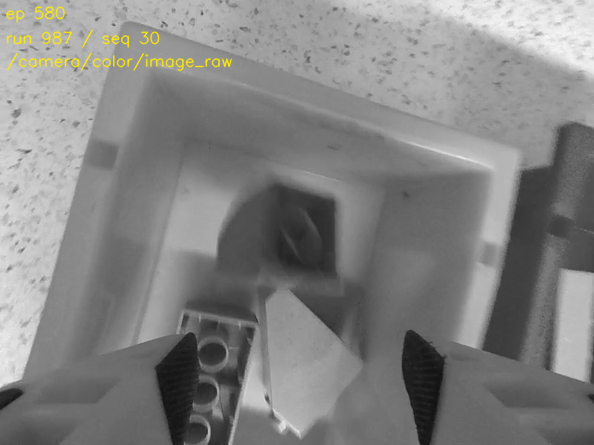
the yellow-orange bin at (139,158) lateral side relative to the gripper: left
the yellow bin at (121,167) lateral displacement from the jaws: 5 centimetres to the left
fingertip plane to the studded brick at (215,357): 4 centimetres
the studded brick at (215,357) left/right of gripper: left
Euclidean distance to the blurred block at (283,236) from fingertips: 5 centimetres
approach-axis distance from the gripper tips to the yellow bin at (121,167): 2 centimetres
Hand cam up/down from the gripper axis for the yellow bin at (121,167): up
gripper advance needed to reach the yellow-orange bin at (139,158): 3 centimetres
